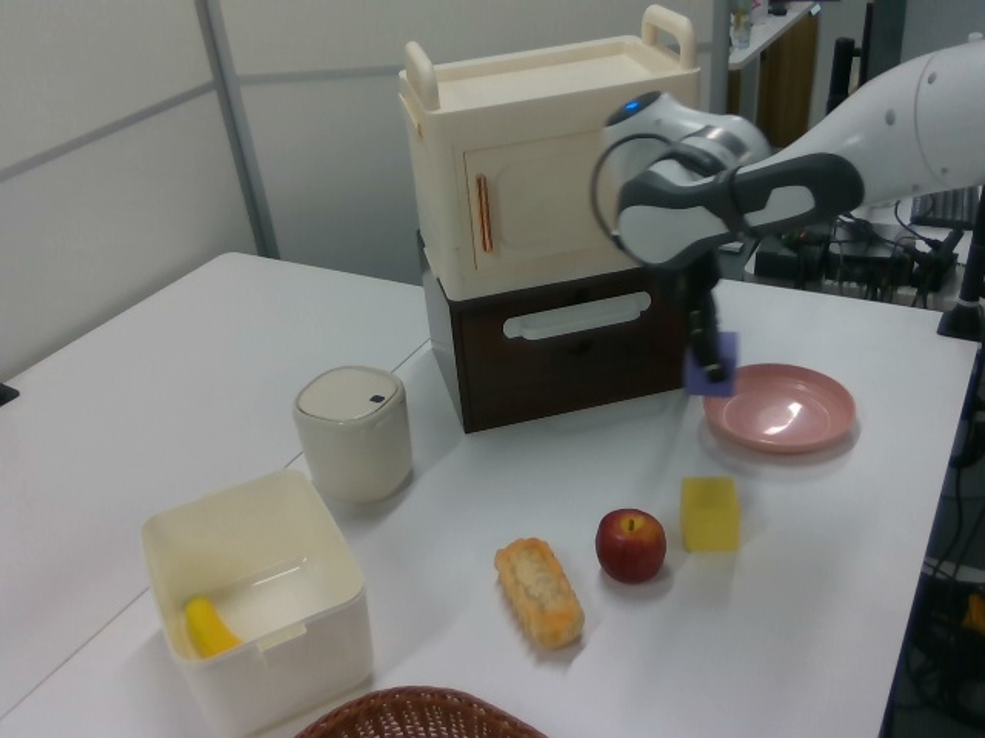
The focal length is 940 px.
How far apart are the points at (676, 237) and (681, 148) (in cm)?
10.2
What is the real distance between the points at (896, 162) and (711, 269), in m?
0.34
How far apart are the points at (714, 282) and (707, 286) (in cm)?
1.2
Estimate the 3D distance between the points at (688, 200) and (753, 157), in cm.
11.6
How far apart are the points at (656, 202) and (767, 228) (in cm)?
11.0
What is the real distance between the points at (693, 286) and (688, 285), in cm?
0.6
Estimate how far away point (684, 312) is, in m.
1.11
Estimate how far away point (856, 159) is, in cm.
75.5
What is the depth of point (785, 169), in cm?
78.4
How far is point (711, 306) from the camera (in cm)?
110.3
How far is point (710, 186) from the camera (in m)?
0.84
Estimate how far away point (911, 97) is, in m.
0.72
